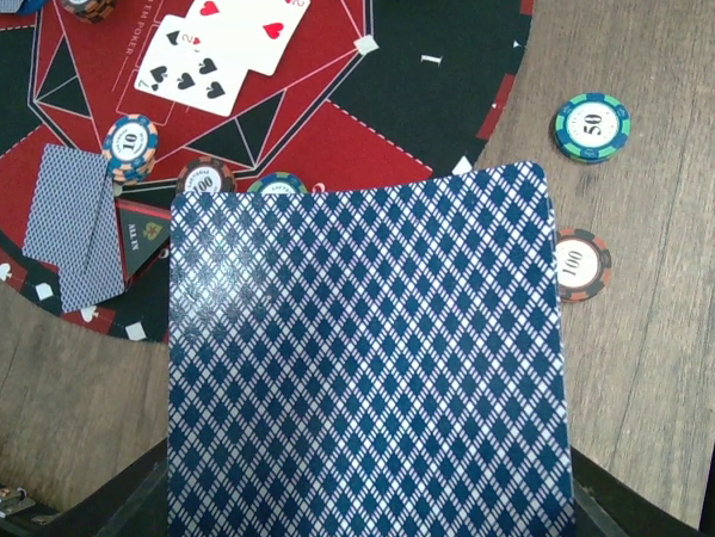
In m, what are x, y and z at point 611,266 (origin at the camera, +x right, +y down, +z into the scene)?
(0.139, -0.001, 0.253)

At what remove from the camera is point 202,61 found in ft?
1.094

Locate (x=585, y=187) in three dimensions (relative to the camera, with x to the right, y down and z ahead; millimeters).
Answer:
(132, -47, 270)

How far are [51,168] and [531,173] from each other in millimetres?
372

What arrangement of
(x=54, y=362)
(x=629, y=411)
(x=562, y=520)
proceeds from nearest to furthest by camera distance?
(x=562, y=520), (x=629, y=411), (x=54, y=362)

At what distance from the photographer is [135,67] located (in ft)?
1.143

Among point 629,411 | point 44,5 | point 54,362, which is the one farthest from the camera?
point 44,5

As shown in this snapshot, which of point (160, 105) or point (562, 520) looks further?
point (160, 105)

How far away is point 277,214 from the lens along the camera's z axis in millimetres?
73

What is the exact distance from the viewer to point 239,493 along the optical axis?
0.227 ft

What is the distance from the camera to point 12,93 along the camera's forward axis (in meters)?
0.370

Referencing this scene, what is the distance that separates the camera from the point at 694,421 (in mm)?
241

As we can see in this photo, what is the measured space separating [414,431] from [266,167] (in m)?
0.271

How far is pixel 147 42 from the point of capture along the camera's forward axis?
0.350 metres

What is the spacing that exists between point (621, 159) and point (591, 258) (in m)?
0.064

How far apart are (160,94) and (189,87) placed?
0.023m

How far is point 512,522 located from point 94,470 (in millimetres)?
331

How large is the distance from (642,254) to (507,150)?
0.096 m

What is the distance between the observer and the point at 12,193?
0.355 m

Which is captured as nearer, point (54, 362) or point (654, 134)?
point (654, 134)

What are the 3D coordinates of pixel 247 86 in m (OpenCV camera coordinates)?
(-0.076, -0.126, 0.325)

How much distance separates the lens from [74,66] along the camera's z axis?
0.361 m

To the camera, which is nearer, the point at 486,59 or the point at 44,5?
the point at 486,59
